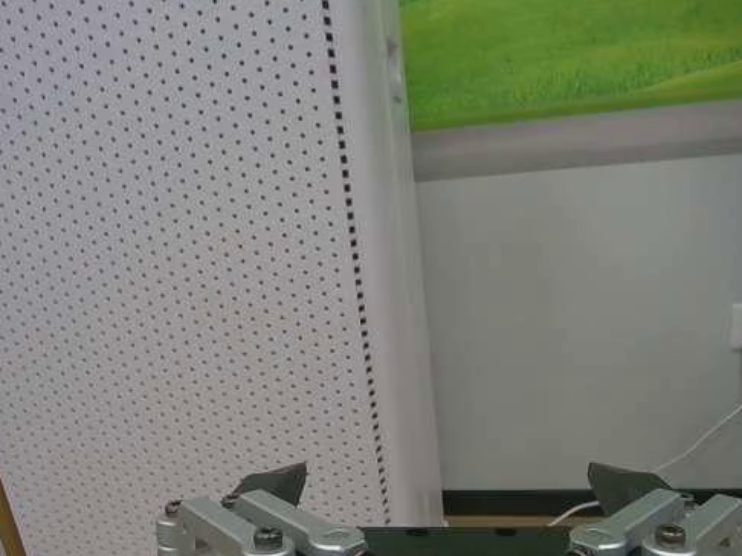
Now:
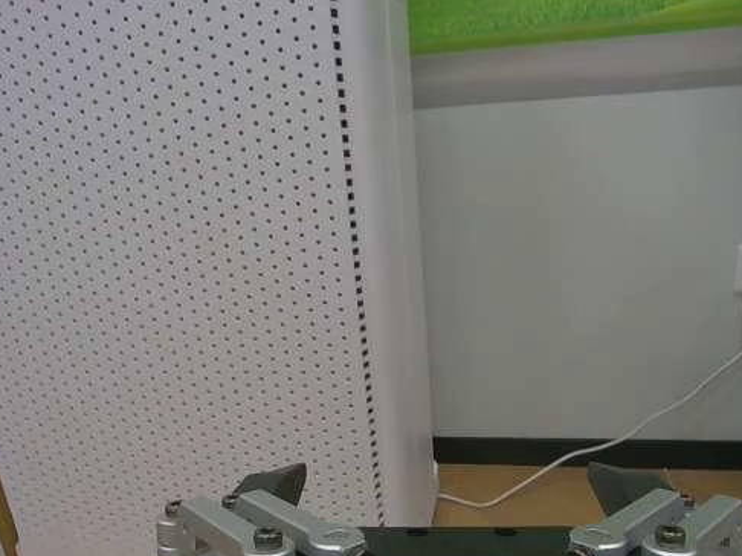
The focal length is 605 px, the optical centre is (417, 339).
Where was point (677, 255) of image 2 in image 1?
[674, 315]
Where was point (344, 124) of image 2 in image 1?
[354, 241]
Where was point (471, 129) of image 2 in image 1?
[471, 199]
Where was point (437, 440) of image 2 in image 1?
[447, 494]
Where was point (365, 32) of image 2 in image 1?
[372, 157]
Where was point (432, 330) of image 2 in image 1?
[439, 389]
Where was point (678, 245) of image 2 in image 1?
[675, 305]
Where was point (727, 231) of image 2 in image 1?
[721, 291]
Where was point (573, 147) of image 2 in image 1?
[570, 215]
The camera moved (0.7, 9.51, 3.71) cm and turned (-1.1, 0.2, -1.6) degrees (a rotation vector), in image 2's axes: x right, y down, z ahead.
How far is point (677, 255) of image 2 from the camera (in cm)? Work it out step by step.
In image 1: (674, 315)
Lens distortion: small
Without the rotation = (674, 315) rotated by (1.1, -0.2, 1.6) degrees = (672, 311)
Disparity in y = 311 - 255 = 56 px
Pixels from centre = 311 - 339 = -28 px
Depth = (focal length * move down - pixels from centre * move ahead) / disparity = (605 * 9.51 - (-28) * 3.71) / 56 = (5753.55 - (-103.88)) / 56 = 5857.43 / 56 = 104.6 cm
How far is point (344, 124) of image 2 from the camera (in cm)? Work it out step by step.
In image 1: (354, 241)
Lens distortion: small
Without the rotation = (354, 241) rotated by (1.1, -0.2, 1.6) degrees = (355, 227)
Disparity in y = 227 - 124 = 103 px
Pixels from centre = 227 - 339 = -112 px
Depth = (focal length * move down - pixels from centre * move ahead) / disparity = (605 * 9.51 - (-112) * 3.71) / 103 = (5753.55 - (-415.52)) / 103 = 6169.07 / 103 = 59.9 cm
